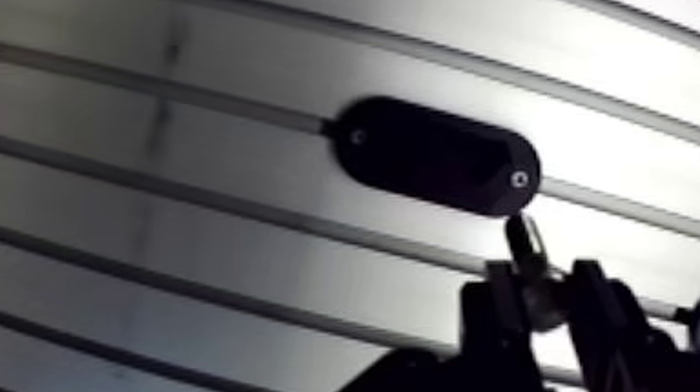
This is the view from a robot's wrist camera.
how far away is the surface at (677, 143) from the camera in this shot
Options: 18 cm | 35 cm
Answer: 35 cm
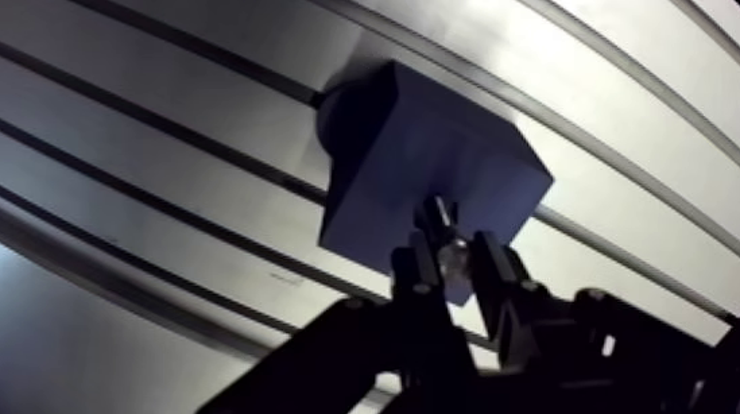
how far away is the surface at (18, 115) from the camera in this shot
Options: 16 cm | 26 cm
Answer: 26 cm
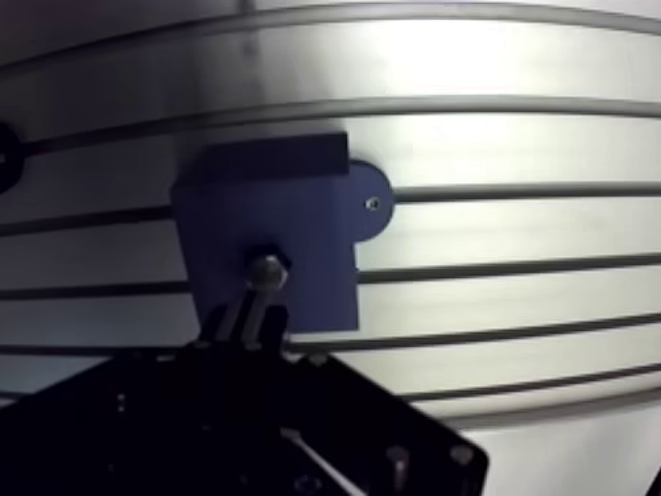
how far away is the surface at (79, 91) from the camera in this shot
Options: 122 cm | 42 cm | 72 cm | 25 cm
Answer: 25 cm
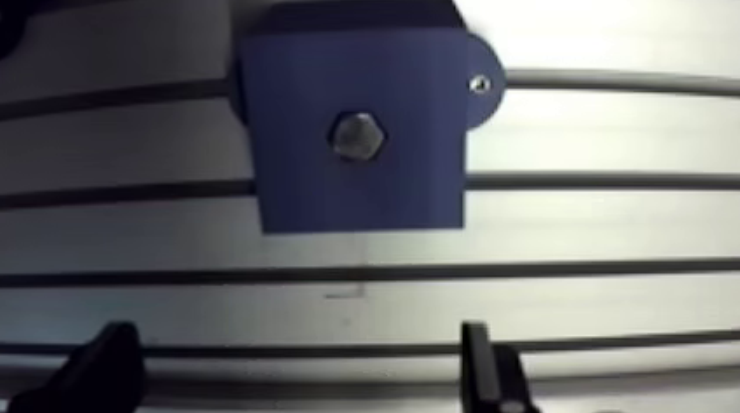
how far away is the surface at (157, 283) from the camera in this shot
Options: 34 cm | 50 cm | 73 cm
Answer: 34 cm
